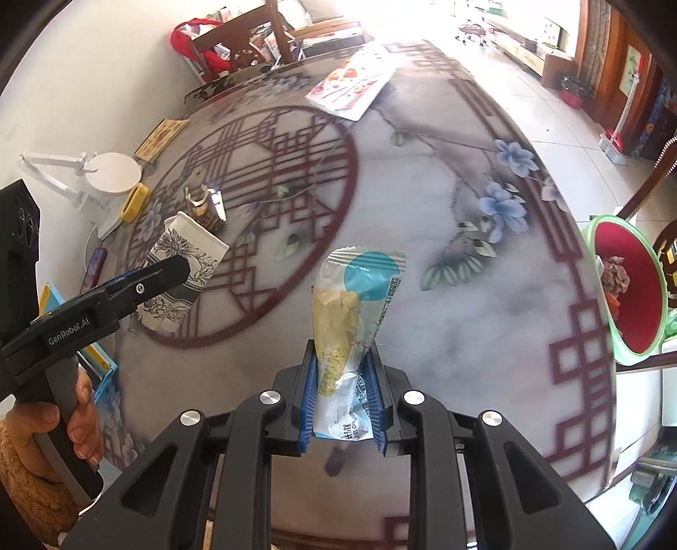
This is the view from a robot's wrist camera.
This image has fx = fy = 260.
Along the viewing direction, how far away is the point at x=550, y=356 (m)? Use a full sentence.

From the viewpoint of this photo, the point at x=550, y=356 is 0.161 m away.

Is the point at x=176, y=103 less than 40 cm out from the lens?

No

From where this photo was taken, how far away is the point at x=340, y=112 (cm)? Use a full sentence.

The estimated depth of the point at x=340, y=112 from the camera is 30.2 cm.

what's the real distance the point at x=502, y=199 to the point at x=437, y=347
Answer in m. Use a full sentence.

The real-world distance between the point at x=502, y=199 and the point at x=437, y=347 is approximately 0.168 m.

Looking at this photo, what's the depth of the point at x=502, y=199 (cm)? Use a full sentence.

Along the camera's viewing axis, the point at x=502, y=199 is 22.0 cm out.

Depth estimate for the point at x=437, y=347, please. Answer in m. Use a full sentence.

From where the picture was taken, the point at x=437, y=347 is about 0.194 m away.

